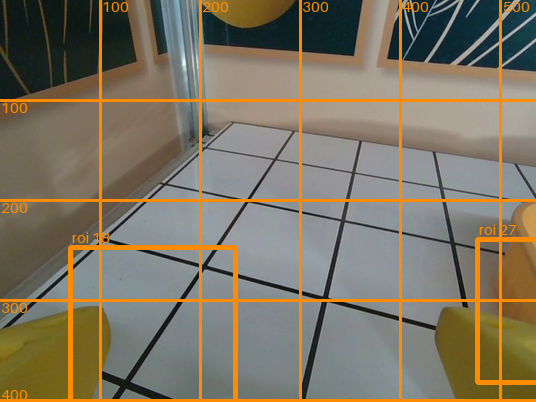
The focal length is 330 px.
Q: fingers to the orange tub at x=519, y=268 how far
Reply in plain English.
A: Distance is 20.2cm.
